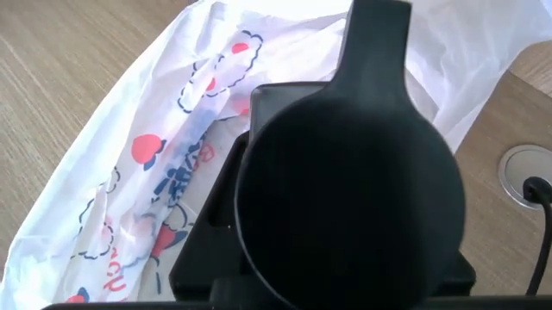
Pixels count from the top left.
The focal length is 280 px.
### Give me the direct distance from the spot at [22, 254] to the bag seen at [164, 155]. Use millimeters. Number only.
107

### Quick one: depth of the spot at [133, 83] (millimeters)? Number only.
186

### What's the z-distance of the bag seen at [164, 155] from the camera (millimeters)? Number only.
236

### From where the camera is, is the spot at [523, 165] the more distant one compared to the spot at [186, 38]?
yes

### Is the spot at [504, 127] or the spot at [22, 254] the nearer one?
spot at [22, 254]

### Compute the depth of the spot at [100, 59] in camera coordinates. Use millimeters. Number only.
315

